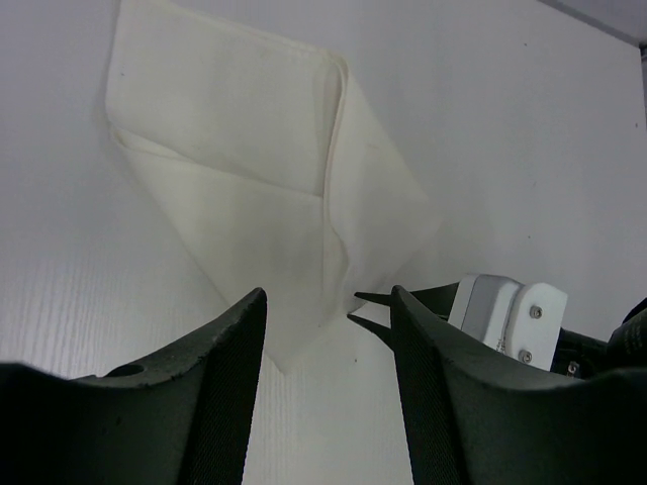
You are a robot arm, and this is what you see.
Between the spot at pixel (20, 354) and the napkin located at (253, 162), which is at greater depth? The napkin located at (253, 162).
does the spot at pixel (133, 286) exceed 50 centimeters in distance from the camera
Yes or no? No.
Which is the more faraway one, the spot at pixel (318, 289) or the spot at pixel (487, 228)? The spot at pixel (487, 228).
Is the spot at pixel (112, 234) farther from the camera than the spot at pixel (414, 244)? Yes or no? No.
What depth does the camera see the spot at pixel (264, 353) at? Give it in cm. 34.9 centimeters.
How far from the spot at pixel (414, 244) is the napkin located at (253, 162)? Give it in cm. 19.0 centimeters.
